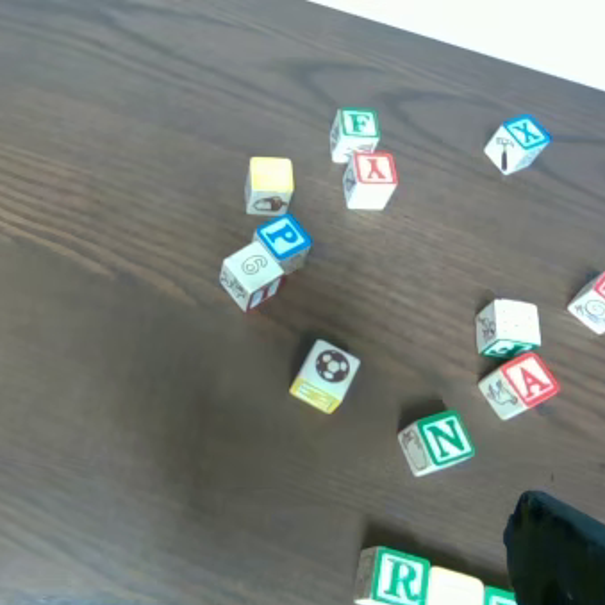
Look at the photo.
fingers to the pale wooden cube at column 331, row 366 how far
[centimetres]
About 27.0 centimetres
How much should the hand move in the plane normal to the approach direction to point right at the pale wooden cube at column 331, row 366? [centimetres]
Right: 6.9 centimetres, then down: 10.9 centimetres
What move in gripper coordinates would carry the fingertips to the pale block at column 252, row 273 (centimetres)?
Right: 2.2 centimetres, then down: 6.7 centimetres, then forward: 28.5 centimetres
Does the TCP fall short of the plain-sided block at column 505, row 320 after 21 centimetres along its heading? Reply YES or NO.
YES
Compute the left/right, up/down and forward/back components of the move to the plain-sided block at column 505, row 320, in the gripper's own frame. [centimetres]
Right: 19.0 centimetres, then down: 9.5 centimetres, then forward: 27.4 centimetres
